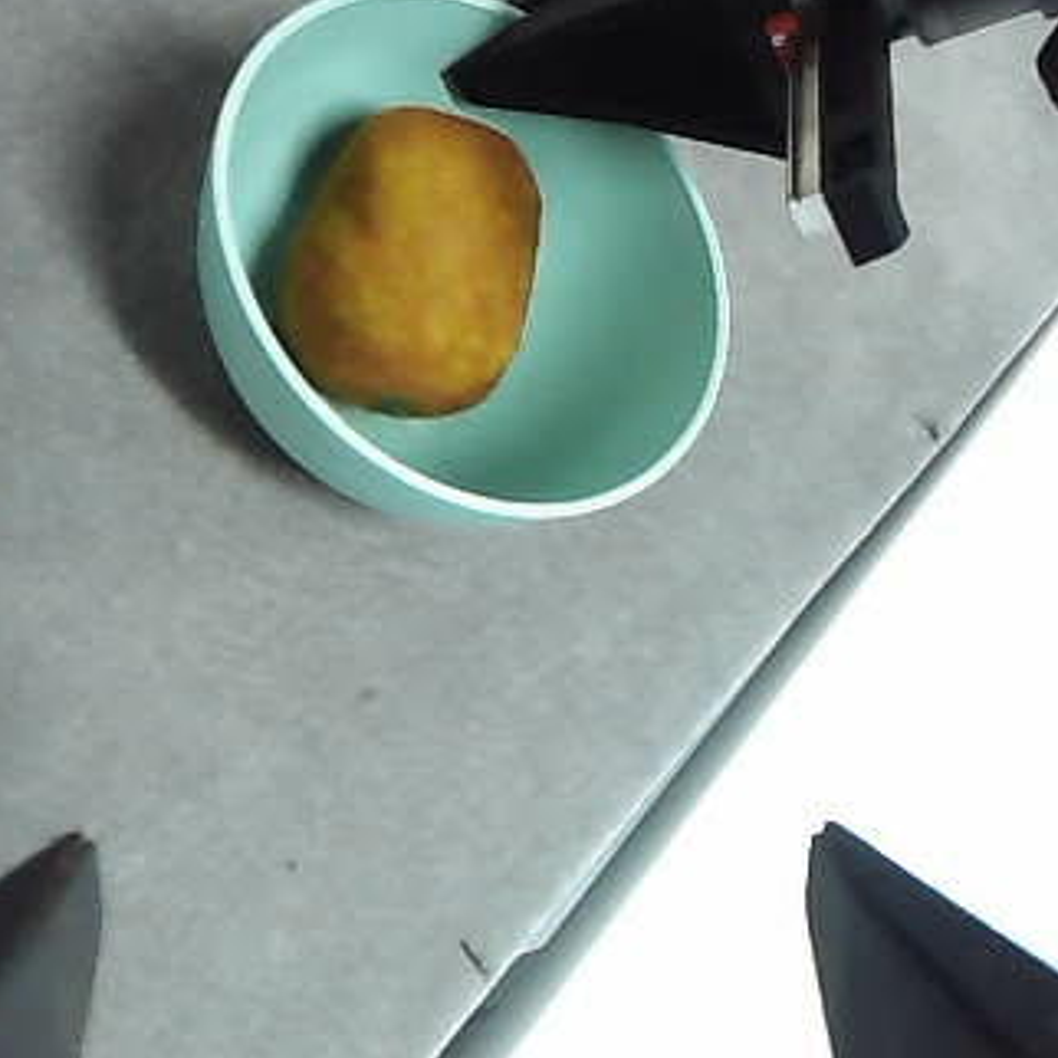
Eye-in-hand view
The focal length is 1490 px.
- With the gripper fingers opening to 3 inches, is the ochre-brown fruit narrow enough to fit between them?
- Yes.
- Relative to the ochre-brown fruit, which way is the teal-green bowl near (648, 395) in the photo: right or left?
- Right.
